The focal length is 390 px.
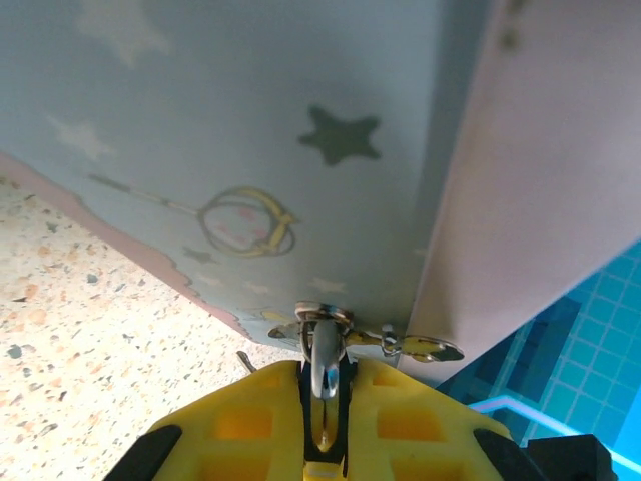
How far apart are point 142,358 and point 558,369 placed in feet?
2.193

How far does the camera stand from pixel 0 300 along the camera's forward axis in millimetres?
96

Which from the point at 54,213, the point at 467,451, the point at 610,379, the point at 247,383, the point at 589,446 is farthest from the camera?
the point at 610,379

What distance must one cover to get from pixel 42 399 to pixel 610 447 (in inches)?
29.51

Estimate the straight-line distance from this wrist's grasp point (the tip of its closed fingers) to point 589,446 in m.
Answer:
0.101

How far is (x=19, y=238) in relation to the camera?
94mm

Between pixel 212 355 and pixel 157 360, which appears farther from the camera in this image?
pixel 212 355

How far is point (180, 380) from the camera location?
18.9cm

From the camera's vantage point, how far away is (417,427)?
68 millimetres

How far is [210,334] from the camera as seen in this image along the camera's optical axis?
0.199 metres

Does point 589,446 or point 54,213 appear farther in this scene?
point 589,446

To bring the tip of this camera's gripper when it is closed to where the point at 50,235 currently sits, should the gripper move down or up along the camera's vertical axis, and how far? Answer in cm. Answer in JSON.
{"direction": "up", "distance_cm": 3.5}

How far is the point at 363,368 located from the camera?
0.084 meters

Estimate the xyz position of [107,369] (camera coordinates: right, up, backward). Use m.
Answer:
(-0.077, -0.047, -0.140)

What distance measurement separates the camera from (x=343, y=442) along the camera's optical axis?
0.074 m

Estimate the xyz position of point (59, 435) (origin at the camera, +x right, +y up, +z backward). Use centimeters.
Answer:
(-8.9, -6.7, -13.1)

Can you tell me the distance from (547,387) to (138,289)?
0.682 metres

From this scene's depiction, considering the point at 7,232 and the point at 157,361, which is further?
the point at 157,361

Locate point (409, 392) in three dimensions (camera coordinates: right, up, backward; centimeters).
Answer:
(1.7, -2.9, -7.4)

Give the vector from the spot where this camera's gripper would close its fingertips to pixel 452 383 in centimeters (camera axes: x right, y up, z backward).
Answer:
(22.4, -21.0, -56.9)

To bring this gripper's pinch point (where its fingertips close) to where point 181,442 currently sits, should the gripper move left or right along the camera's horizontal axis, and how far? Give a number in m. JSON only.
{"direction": "left", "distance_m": 0.022}

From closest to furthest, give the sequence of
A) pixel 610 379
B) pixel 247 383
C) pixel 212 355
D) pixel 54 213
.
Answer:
pixel 247 383, pixel 54 213, pixel 212 355, pixel 610 379

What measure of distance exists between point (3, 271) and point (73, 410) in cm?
6.5

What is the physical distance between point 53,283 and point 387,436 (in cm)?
9.8

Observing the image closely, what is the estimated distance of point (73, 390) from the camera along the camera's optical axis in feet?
0.425

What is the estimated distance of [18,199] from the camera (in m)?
0.090
